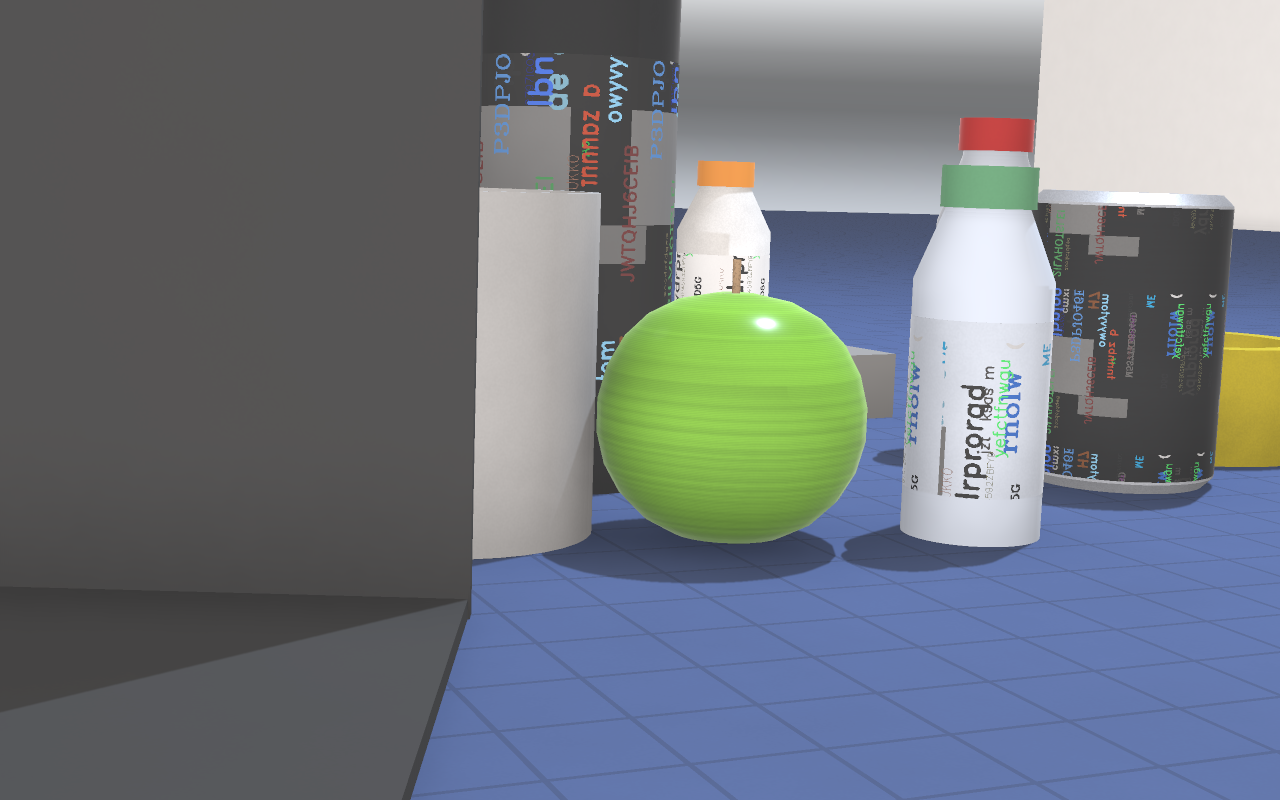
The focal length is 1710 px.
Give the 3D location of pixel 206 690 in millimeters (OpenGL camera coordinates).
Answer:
(-87, -59, -344)

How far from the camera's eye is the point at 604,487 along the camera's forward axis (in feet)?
1.952

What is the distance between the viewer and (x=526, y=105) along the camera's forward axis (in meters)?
0.576

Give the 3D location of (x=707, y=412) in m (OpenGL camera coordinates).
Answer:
(0.019, -0.004, -0.483)

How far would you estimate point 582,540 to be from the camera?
0.519 metres

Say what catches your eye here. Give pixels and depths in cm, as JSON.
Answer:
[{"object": "can", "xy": [1135, 337], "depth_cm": 61.8}]

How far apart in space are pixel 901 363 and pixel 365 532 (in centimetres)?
67.5

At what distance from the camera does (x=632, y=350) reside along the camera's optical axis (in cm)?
50.4

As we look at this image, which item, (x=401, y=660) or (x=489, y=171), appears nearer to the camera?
(x=401, y=660)

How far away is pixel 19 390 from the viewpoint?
0.415 m

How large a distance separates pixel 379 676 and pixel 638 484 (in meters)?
0.157

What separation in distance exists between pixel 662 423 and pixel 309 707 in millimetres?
177

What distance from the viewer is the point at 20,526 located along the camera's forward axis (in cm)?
41.9

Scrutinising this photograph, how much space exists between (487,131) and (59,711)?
1.003 ft

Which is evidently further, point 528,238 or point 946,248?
point 946,248

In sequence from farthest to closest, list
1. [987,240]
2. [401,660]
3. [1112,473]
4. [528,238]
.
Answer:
[1112,473]
[987,240]
[528,238]
[401,660]

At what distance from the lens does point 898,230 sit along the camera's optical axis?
3901 mm

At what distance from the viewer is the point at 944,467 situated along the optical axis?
1.736 feet
